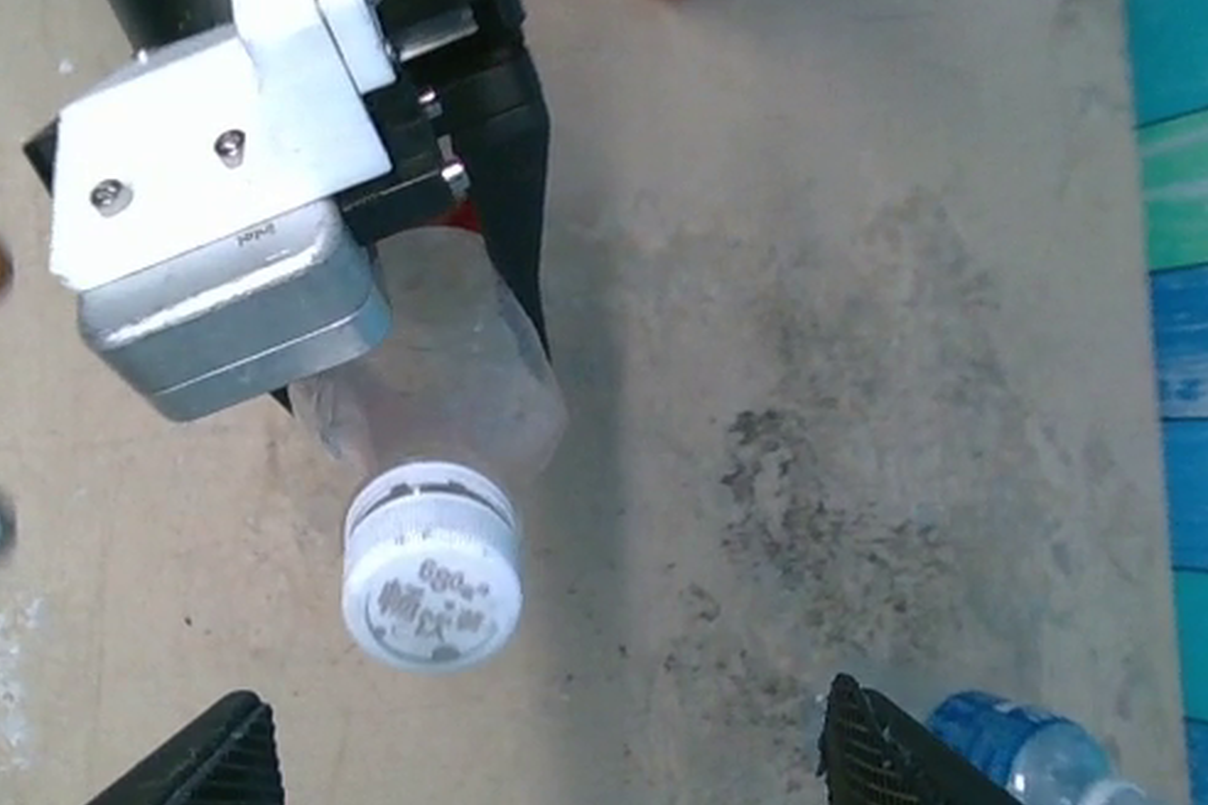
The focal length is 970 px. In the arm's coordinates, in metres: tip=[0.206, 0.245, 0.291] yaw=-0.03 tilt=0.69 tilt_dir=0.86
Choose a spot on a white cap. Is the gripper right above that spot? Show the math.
White cap: at (433, 573)
Spot straight below the gripper: (347, 606)
Error right in the picture ≈ 0.012 m
Error up in the picture ≈ 0.005 m
Picture right, in the arm's axes = (cos(yaw), sin(yaw)) = (cos(-0.03), sin(-0.03)) = (1.000, -0.030)
Picture up, in the arm's axes = (-sin(yaw), cos(yaw)) = (0.030, 1.000)
Move = error right * picture right + error up * picture up = 0.012 * (1.000, -0.030) + 0.005 * (0.030, 1.000) = (0.012, 0.005) m
Target = tip + move = (0.206, 0.245) + (0.012, 0.005) = (0.218, 0.250) m
Length of the move = sqrt(0.012^2 + 0.005^2) = 0.013 m
Lined up (within 0.02 m)? 0.013 < 0.02, so yes
